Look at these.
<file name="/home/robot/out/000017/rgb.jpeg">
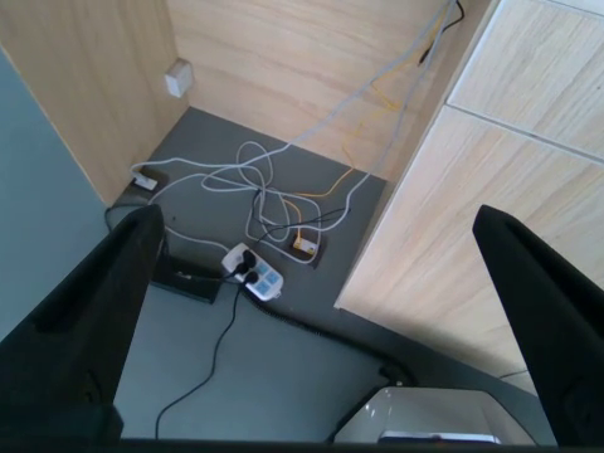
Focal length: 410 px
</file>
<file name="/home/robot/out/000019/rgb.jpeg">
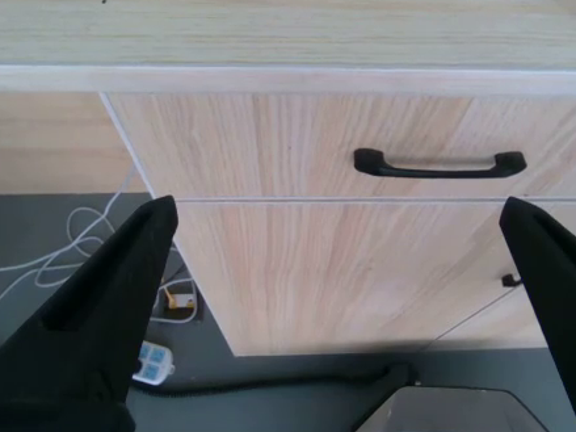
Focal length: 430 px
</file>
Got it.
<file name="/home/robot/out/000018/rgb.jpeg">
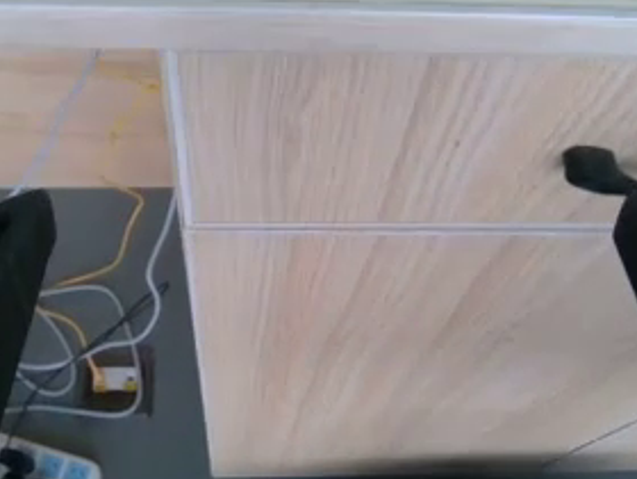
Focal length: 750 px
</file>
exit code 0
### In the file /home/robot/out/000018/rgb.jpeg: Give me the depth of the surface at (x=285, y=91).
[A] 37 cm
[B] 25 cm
[B] 25 cm

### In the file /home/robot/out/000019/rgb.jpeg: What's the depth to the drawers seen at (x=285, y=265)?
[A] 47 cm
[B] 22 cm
[A] 47 cm

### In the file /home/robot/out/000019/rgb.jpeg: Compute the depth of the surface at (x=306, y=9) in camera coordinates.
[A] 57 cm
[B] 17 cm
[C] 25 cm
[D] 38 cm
[C] 25 cm

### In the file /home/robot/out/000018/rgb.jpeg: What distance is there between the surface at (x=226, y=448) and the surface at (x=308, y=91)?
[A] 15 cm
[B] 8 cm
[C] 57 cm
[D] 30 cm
[C] 57 cm

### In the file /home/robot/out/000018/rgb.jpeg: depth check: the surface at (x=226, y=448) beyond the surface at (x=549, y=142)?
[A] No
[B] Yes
[B] Yes

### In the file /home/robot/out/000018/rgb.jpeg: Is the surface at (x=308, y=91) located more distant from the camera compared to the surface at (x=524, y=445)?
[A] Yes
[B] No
[B] No

